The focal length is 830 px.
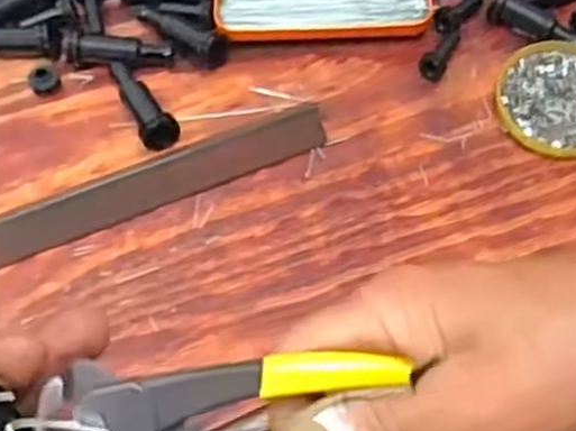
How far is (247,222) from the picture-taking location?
0.506m

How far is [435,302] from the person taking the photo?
0.237m

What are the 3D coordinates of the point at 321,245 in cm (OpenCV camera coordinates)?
(2.1, 1.8, 49.9)

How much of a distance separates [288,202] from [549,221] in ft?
0.530

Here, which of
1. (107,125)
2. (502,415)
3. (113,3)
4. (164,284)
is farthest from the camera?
(113,3)

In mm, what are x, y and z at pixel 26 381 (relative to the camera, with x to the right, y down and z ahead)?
(-74, 47, 244)

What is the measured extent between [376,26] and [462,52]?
6.1 cm

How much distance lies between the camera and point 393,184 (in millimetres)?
511

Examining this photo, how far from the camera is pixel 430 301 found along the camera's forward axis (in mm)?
238

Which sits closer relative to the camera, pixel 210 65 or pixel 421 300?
pixel 421 300

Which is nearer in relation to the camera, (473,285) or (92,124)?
(473,285)

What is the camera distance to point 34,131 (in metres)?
0.546

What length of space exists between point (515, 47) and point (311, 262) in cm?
20.9

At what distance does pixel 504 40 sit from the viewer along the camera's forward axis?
1.835 feet

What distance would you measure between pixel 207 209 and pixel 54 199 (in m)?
0.091

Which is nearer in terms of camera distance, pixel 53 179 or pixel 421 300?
pixel 421 300

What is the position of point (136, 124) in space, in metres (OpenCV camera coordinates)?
(-0.095, -0.058, 0.540)

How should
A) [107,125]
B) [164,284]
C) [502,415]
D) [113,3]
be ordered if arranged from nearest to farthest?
1. [502,415]
2. [164,284]
3. [107,125]
4. [113,3]

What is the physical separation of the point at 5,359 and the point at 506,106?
0.375 m

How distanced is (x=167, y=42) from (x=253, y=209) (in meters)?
0.143

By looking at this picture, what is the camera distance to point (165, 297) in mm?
487

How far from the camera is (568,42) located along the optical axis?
54.7 cm

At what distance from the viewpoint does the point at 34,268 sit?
505 millimetres
